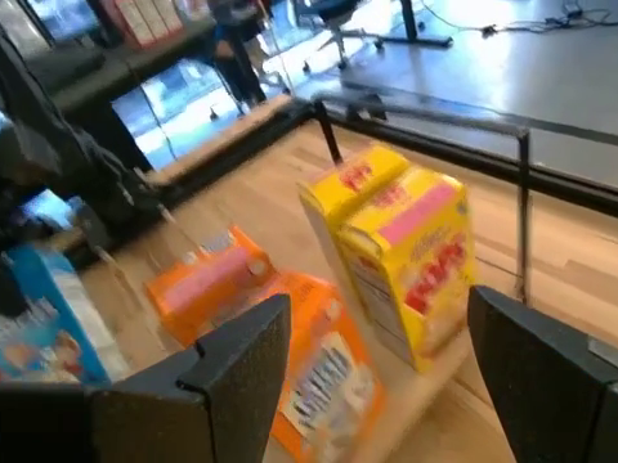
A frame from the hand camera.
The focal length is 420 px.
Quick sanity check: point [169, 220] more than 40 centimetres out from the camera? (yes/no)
Yes.
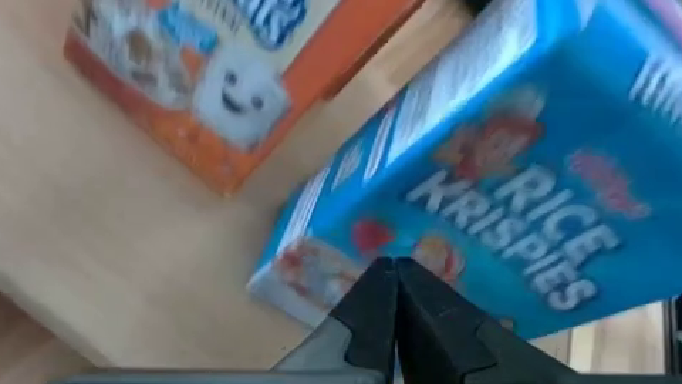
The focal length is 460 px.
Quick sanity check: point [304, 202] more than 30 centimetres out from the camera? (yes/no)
No.
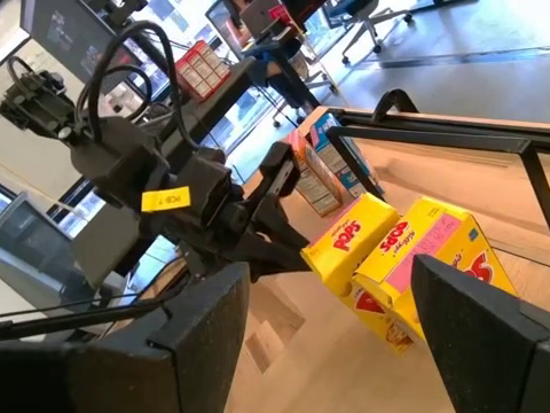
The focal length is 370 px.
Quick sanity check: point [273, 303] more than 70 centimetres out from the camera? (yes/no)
No.
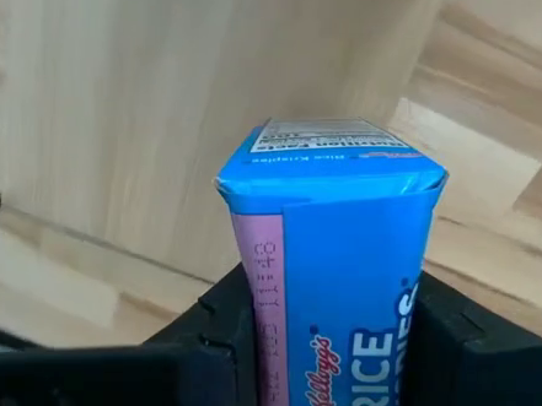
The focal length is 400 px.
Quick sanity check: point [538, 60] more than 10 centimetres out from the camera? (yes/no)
Yes.
